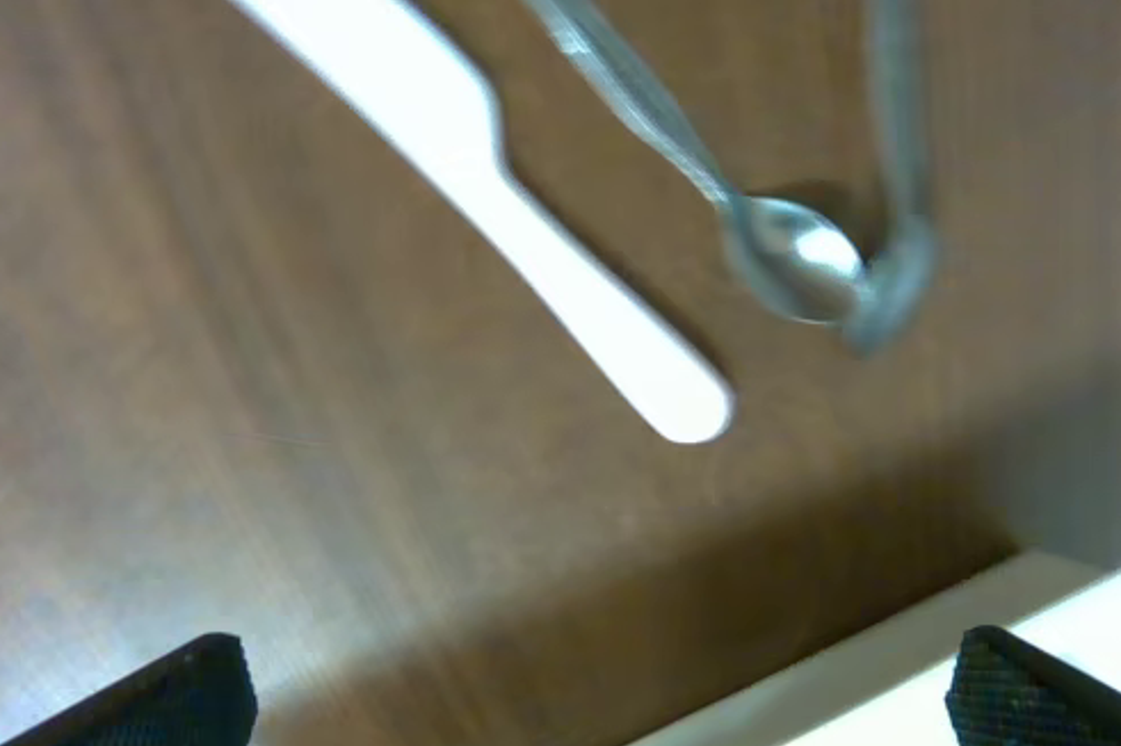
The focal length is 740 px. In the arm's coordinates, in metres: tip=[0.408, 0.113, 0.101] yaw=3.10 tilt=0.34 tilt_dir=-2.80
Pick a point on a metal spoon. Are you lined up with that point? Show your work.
Metal spoon: pixel (795, 261)
Spot straight below the gripper: (472, 403)
Offset right in the picture ≈ 0.093 m
Offset up in the picture ≈ 0.035 m
Picture right, in the arm's axes = (cos(yaw), sin(yaw)) = (cos(3.10), sin(3.10)) = (-0.999, 0.042)
Picture up, in the arm's axes = (-sin(yaw), cos(yaw)) = (-0.042, -0.999)
Move = offset right × picture right + offset up × picture up = 0.093 × (-0.999, 0.042) + 0.035 × (-0.042, -0.999) = (-0.094, -0.031) m
Target = tip + move = (0.408, 0.113) + (-0.094, -0.031) = (0.314, 0.082) m
Length of the move = √((-0.094)² + (-0.031)²) = 0.099 m
Lined up (within 0.02 m)? 0.099 ≥ 0.02, so no
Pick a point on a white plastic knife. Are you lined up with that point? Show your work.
White plastic knife: pixel (364, 39)
Spot straight below the gripper: (472, 403)
Offset right in the picture ≈ -0.020 m
Offset up in the picture ≈ 0.086 m
Picture right, in the arm's axes = (cos(yaw), sin(yaw)) = (cos(3.10), sin(3.10)) = (-0.999, 0.042)
Picture up, in the arm's axes = (-sin(yaw), cos(yaw)) = (-0.042, -0.999)
Move = offset right × picture right + offset up × picture up = -0.020 × (-0.999, 0.042) + 0.086 × (-0.042, -0.999) = (0.016, -0.087) m
Target = tip + move = (0.408, 0.113) + (0.016, -0.087) = (0.424, 0.026) m
Length of the move = √(0.016² + (-0.087)²) = 0.088 m
Lined up (within 0.02 m)? 0.088 ≥ 0.02, so no
